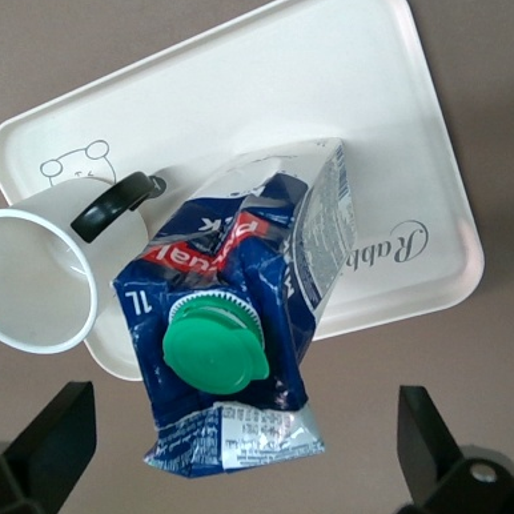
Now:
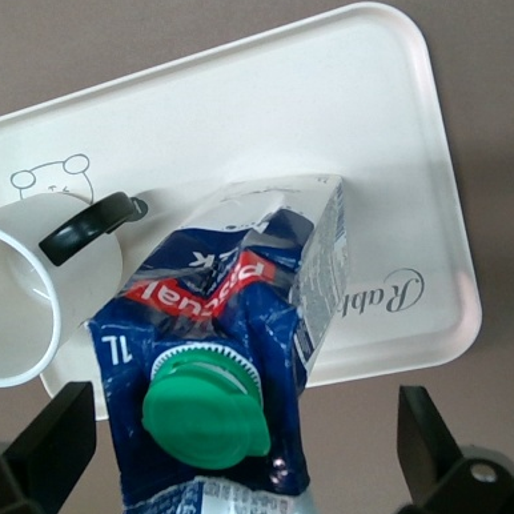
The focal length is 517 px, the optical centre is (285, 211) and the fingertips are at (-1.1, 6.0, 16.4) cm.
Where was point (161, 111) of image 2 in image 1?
[169, 93]
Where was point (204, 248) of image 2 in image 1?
[211, 214]
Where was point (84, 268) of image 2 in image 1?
[113, 243]
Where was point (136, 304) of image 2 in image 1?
[152, 264]
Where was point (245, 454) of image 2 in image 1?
[250, 379]
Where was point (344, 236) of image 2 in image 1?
[348, 195]
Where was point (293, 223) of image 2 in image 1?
[287, 185]
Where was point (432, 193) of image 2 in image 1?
[427, 148]
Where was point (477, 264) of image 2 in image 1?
[476, 211]
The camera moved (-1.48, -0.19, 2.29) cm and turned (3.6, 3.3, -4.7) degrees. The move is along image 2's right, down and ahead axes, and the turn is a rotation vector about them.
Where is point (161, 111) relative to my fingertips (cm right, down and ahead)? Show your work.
Same point in image 1: (169, 93)
Lens distortion: small, but the shift is too small to rely on once the turn is undone
Depth ≈ 31.8 cm
Right of the camera = (x − centre x) × depth ÷ focal length = (161 − 285) × 31.8 ÷ 517 = -7.6 cm
Down from the camera = (y − centre y) × depth ÷ focal length = (111 − 211) × 31.8 ÷ 517 = -6.2 cm
From the fingertips = (right, down, depth) − fingertips = (-7.6, -6.2, 31.8) − (-1.1, 6.0, 16.4) = (-6.5, -12.2, 15.4) cm
Between the fingers? no
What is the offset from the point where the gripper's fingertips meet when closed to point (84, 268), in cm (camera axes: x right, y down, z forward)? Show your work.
Same point in image 1: (113, 243)
Lens distortion: small
Corrected for the turn = (113, 243) rotated by (-3.6, -3.3, 4.7) degrees = (75, 261)
Parallax in x = 75 − 84 = -9 px, too small to triangulate
Depth ≈ 29.4 cm
Right of the camera = (x − centre x) × depth ÷ focal length = (84 − 285) × 29.4 ÷ 517 = -11.4 cm
Down from the camera = (y − centre y) × depth ÷ focal length = (268 − 211) × 29.4 ÷ 517 = 3.2 cm
From the fingertips = (right, down, depth) − fingertips = (-11.4, 3.2, 29.4) − (-1.1, 6.0, 16.4) = (-10.3, -2.8, 13.0) cm
Between the fingers? no
